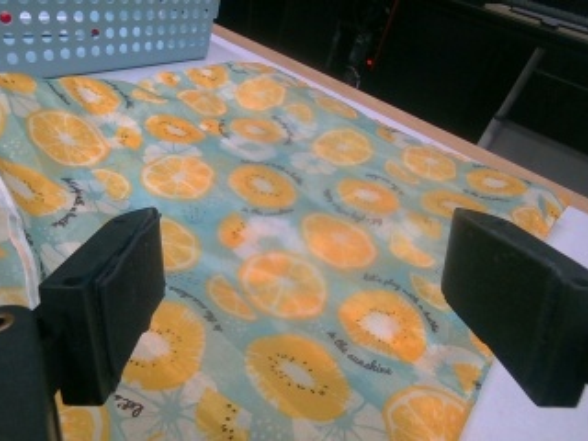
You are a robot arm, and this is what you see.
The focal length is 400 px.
**Which object lies further away from the lens, the surface at column 441, row 333 or the surface at column 416, row 21?**
the surface at column 416, row 21

**Which one is closer up, the surface at column 443, row 39 or the surface at column 419, row 135?**
the surface at column 419, row 135

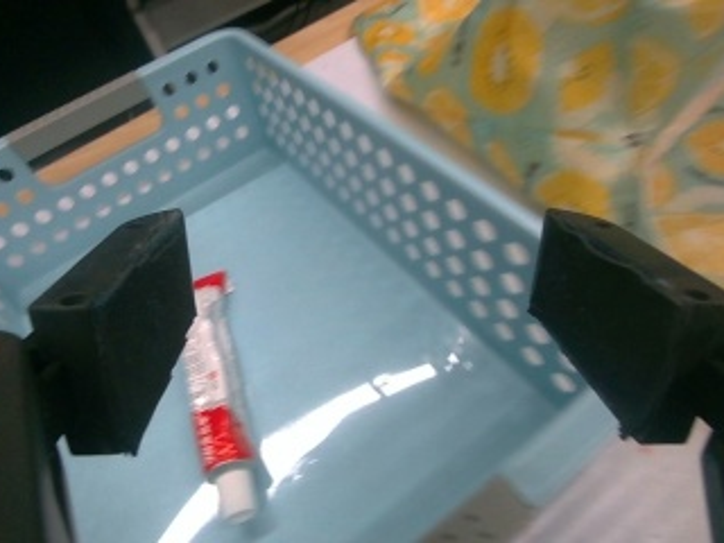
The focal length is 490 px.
**Which object lies further away from the lens, the surface at column 408, row 299 or the surface at column 713, row 406?**
the surface at column 408, row 299

**Which one is closer up, the surface at column 340, row 431 or the surface at column 89, row 315?**
the surface at column 89, row 315

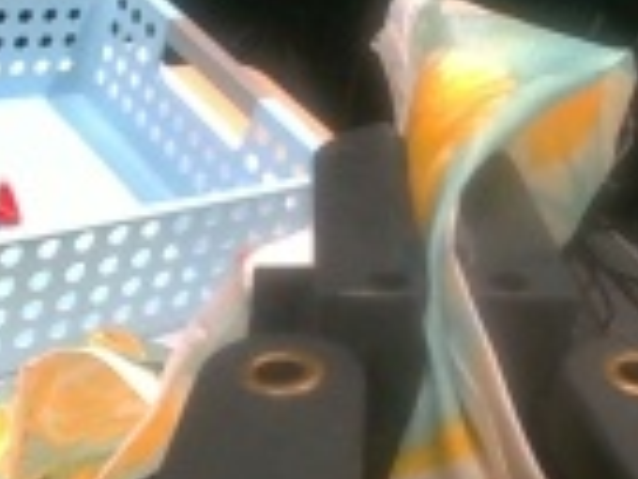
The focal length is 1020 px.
**Which object lies further away from the lens, the surface at column 626, row 2 or the surface at column 462, row 406?**
the surface at column 626, row 2

**Which one is closer up, the surface at column 424, row 213 or the surface at column 175, row 35?**
the surface at column 424, row 213

